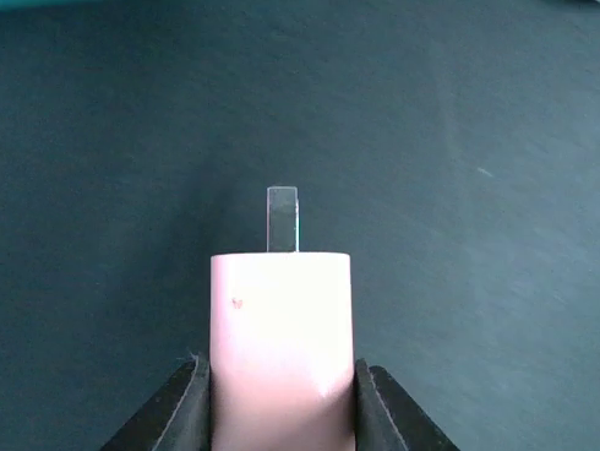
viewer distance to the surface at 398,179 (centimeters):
15.5
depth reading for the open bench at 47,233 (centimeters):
15.7
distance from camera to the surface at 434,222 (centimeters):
15.5
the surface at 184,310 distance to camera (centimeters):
15.6
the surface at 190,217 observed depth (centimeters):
15.6
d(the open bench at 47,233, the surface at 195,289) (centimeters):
5.3
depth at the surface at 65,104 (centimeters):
15.6
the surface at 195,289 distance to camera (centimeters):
15.6
